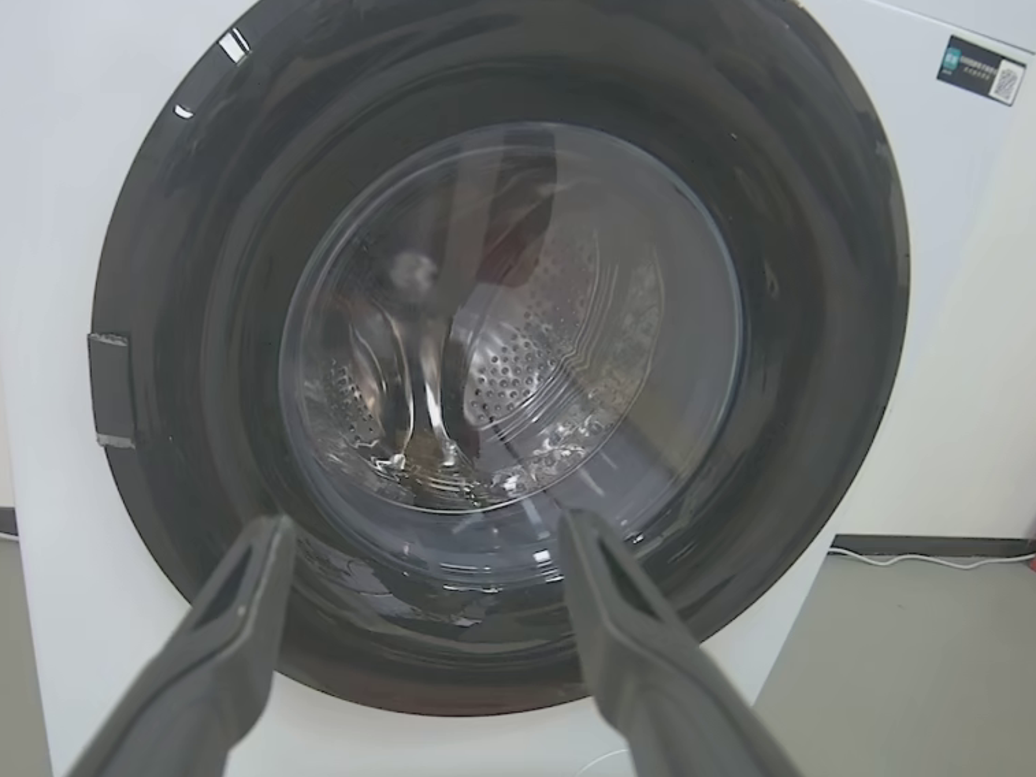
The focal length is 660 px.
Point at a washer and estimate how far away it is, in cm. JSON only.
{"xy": [475, 237], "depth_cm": 39.9}
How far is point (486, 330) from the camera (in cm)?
43.5
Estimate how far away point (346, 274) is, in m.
0.386
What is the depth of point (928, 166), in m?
0.396
